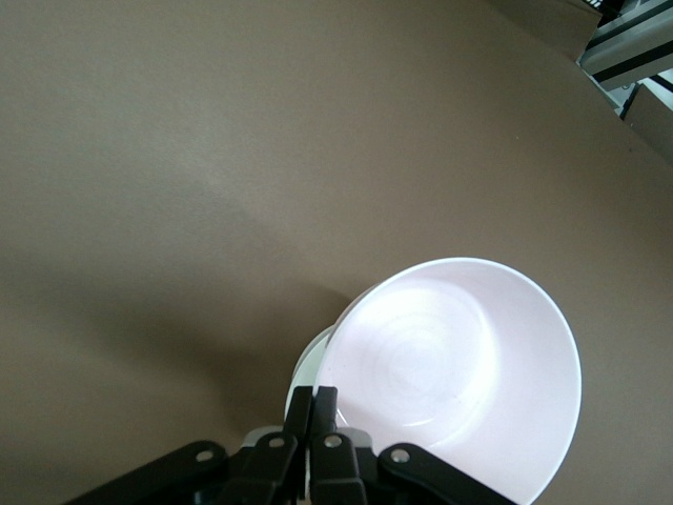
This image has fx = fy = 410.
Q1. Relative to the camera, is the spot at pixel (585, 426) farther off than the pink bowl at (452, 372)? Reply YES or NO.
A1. YES

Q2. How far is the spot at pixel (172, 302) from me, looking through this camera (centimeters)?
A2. I'd estimate 25.8 centimeters.

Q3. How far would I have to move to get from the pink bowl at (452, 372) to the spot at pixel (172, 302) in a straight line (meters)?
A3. That's roughly 0.174 meters.

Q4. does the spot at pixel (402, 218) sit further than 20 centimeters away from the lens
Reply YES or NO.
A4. YES

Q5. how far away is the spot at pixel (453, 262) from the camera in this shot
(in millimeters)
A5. Depth: 164 millimeters.

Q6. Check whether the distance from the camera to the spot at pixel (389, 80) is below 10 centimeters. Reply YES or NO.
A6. NO

